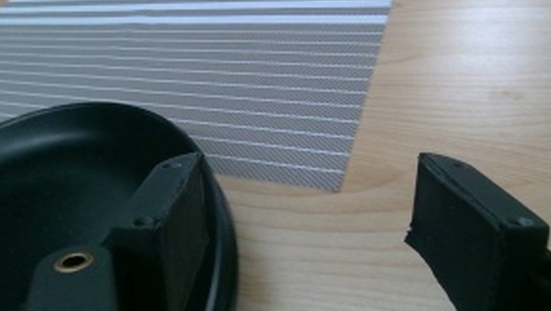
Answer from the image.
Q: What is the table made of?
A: Wood
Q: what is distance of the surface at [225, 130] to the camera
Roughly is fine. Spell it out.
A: Ten inches
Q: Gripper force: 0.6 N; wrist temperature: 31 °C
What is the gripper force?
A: The gripper force is 0.6 N.
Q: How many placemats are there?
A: Just one
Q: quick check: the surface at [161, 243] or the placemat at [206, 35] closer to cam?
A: The surface at [161, 243]
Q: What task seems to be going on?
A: The open gripper seems to be reaching near a black, round dish, perhaps to grasp its rim.
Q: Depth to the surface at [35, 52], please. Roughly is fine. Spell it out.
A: Sixteen inches
